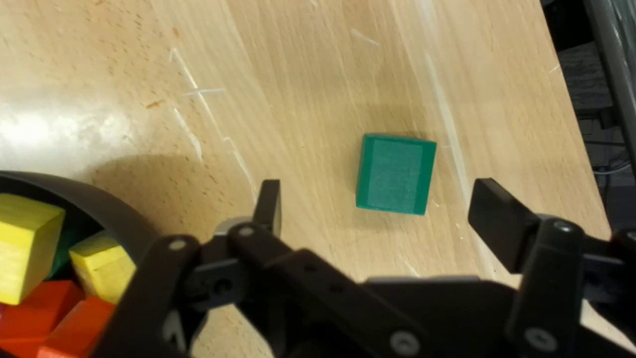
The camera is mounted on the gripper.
Input: How far into the scene is the spot at pixel x=524, y=178, counting from the camera in cm? A rough figure will do. Number only.
Output: 22
Input: Does the spot at pixel x=494, y=339 appear closer to the camera than the black bowl located at x=110, y=211 in this picture?
Output: Yes.
Input: Does the spot at pixel x=23, y=338 fall at a range of less than 30 centimetres from the camera?
Output: Yes.
Input: Estimate how far from the lens the spot at pixel x=420, y=101 is. Use cm. A rough figure will do. Number only.
Output: 22
Input: Quick check: how far is the spot at pixel x=23, y=338 from the black bowl located at x=110, y=211 in cm? A rough figure will do. Number only.
Output: 8
